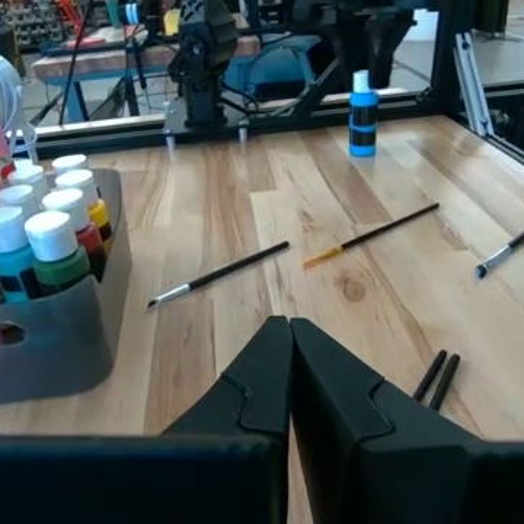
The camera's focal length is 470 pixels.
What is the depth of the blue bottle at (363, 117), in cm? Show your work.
Physical span ≈ 10.2 cm
Edges: (363, 70), (363, 156)
Span in the image = 156 - 70 = 86 px
Distance from the camera = focal length * physical span / span in the image = 470 * 10.2 / 86 = 55.7 cm
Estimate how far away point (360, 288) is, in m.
0.371
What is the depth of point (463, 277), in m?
0.371
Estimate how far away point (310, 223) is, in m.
0.470
